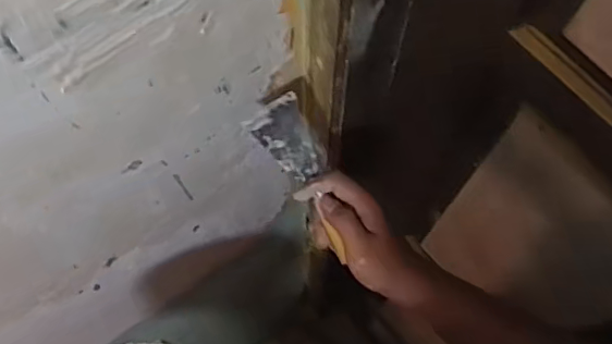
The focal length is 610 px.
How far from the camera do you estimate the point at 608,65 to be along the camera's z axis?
42.7 centimetres

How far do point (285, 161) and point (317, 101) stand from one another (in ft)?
0.43

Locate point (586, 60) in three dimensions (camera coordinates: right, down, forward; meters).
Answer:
(0.204, -0.081, 0.444)

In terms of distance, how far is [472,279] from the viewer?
882 millimetres

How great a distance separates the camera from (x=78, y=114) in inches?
17.63

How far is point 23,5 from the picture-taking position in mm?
346

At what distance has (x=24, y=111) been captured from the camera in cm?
40.8

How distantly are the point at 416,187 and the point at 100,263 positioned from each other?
1.423 feet

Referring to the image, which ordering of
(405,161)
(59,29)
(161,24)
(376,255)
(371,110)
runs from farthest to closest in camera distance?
(405,161), (371,110), (376,255), (161,24), (59,29)

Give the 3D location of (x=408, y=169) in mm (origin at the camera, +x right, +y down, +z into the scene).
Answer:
(143, -4, 850)

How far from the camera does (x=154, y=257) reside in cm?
75.1

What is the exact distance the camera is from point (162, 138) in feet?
1.83

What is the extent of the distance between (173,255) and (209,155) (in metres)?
0.20

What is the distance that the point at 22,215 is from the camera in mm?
501

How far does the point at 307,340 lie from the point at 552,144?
148.7cm

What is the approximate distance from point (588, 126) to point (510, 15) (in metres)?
0.11

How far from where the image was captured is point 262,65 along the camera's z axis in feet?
1.90

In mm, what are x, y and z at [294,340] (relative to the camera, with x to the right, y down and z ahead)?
(-36, 527, 1915)

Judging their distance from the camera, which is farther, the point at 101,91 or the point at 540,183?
the point at 540,183

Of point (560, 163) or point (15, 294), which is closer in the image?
point (560, 163)

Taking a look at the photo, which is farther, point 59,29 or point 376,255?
point 376,255

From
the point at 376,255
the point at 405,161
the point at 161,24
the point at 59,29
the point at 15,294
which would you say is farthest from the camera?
the point at 405,161

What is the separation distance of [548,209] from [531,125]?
98mm
